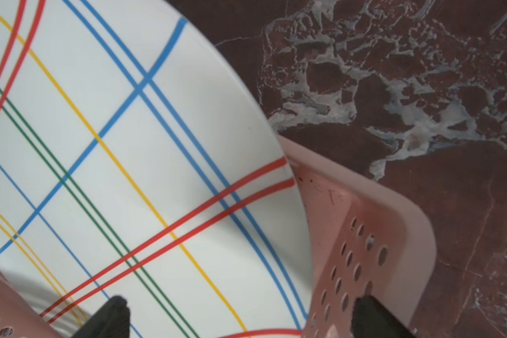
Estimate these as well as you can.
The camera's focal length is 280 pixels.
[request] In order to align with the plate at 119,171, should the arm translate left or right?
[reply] left
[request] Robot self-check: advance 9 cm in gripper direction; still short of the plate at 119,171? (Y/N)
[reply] N.
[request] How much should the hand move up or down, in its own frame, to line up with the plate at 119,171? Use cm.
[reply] up by 1.4
